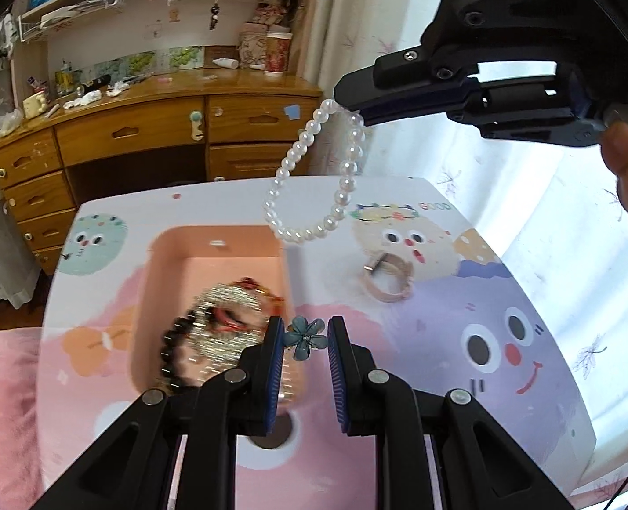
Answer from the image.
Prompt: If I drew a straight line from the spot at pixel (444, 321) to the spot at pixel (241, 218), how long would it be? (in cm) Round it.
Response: around 28 cm

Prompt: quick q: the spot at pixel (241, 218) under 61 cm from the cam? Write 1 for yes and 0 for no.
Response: 1

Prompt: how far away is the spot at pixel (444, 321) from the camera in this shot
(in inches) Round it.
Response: around 11 in

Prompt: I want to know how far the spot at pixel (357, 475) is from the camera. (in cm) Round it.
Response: around 16 cm

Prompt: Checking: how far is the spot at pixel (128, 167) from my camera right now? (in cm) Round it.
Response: around 67 cm

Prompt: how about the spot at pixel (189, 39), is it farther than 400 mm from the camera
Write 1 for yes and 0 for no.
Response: 1

